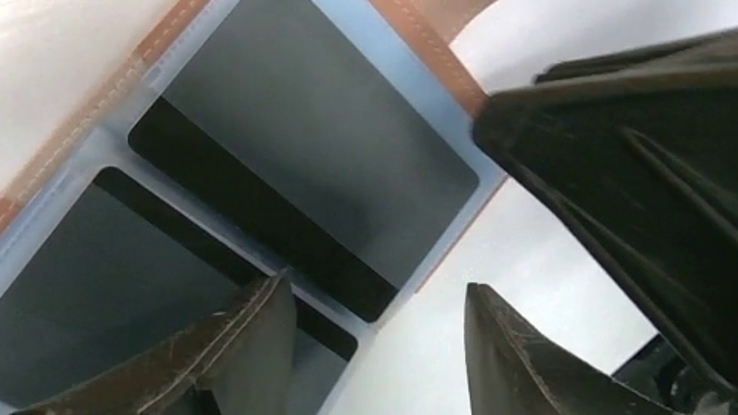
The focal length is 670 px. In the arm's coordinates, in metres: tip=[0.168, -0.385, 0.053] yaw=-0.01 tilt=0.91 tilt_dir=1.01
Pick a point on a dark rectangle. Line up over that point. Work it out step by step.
Dark rectangle: pixel (281, 127)
Going straight down, the gripper lands at: (296, 259)
Offset right in the image ≈ -0.004 m
Offset up in the image ≈ 0.036 m
Image right, in the arm's axes = (cos(yaw), sin(yaw)) = (cos(-0.01), sin(-0.01)) = (1.000, -0.010)
Image up, in the arm's axes = (-sin(yaw), cos(yaw)) = (0.010, 1.000)
Move = offset right × image right + offset up × image up = -0.004 × (1.000, -0.010) + 0.036 × (0.010, 1.000) = (-0.004, 0.036) m
Target = tip + move = (0.168, -0.385) + (-0.004, 0.036) = (0.164, -0.349) m
Distance to move = √((-0.004)² + 0.036²) = 0.036 m
Already lined up (within 0.02 m)? 0.036 ≥ 0.02, so no
